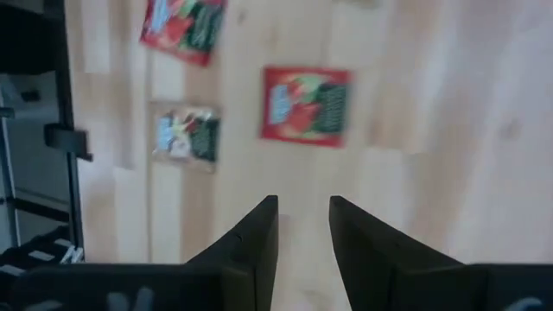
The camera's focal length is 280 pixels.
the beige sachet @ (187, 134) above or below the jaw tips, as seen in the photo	above
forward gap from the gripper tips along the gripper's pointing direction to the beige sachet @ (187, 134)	6.7 inches
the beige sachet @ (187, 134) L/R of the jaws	left
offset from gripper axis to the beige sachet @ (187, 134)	left by 4.0 inches, then down by 0.8 inches
